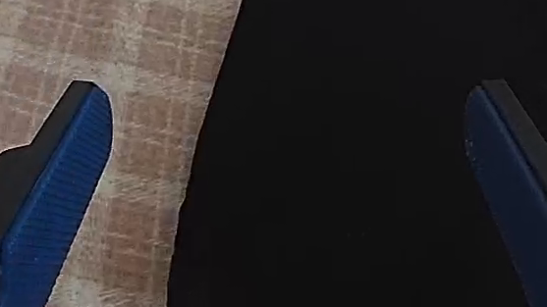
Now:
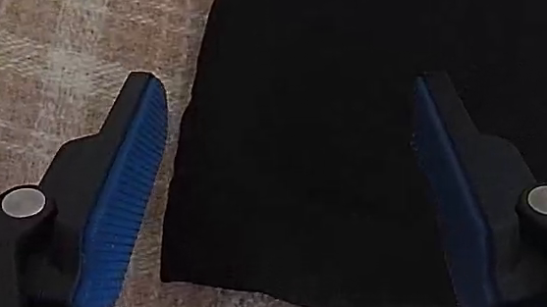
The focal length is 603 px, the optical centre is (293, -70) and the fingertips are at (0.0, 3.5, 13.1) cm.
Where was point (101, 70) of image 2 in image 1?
[121, 179]
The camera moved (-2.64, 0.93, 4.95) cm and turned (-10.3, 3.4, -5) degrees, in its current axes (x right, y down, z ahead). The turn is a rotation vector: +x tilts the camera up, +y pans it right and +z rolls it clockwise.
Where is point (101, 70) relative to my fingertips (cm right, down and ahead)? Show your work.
Match in image 1: (121, 179)
Lens distortion: too large to triangulate
Depth ≈ 13.9 cm
Right of the camera ≈ -4.7 cm
Down from the camera ≈ 3.4 cm
Offset = (right, down, depth) − fingertips = (-4.7, 3.4, 13.9) − (0.0, 3.5, 13.1) = (-4.7, -0.1, 0.8) cm
Between the fingers? maybe
